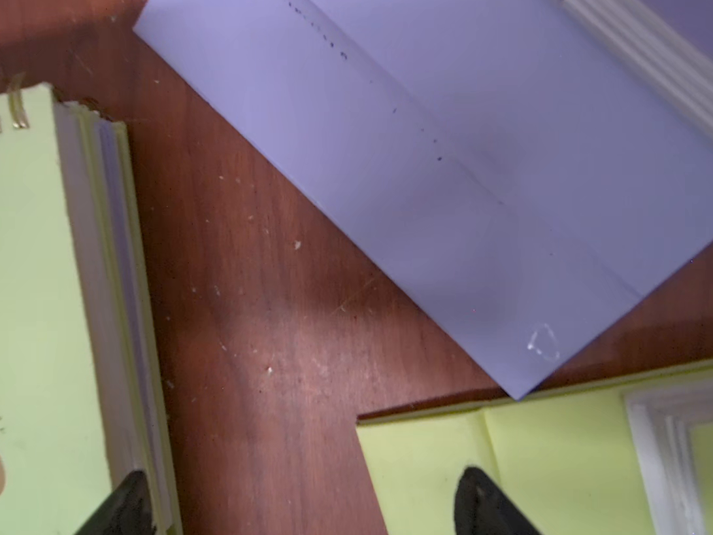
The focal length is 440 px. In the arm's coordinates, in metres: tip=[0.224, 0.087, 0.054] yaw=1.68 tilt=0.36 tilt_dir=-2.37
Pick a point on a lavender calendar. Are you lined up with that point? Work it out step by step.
Lavender calendar: at (449, 120)
Spot straight below the gripper: (346, 392)
Offset right in the image: about 0.027 m
Offset up in the image: about 0.077 m
Image right, in the arm's axes = (cos(yaw), sin(yaw)) = (cos(1.68), sin(1.68)) = (-0.109, 0.994)
Image up, in the arm's axes = (-sin(yaw), cos(yaw)) = (-0.994, -0.109)
Move = offset right * image right + offset up * image up = 0.027 * (-0.109, 0.994) + 0.077 * (-0.994, -0.109) = (-0.079, 0.018) m
New position = tip + move = (0.224, 0.087) + (-0.079, 0.018) = (0.145, 0.105) m
Length of the move = sqrt((-0.079)^2 + 0.018^2) = 0.081 m
Lined up (within 0.02 m)? 0.081 >= 0.02, so no
